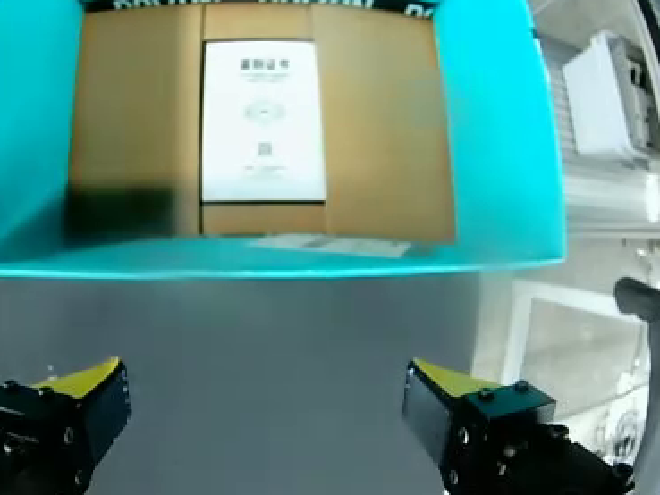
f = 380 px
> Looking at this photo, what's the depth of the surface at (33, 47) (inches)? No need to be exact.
about 8 in
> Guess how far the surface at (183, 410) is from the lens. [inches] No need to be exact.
about 13 in
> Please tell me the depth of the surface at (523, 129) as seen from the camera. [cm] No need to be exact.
about 25 cm
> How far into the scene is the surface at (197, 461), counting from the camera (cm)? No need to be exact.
about 34 cm
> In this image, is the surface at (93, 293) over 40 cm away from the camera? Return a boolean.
false
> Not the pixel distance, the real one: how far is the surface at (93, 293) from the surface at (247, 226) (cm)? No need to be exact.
about 17 cm
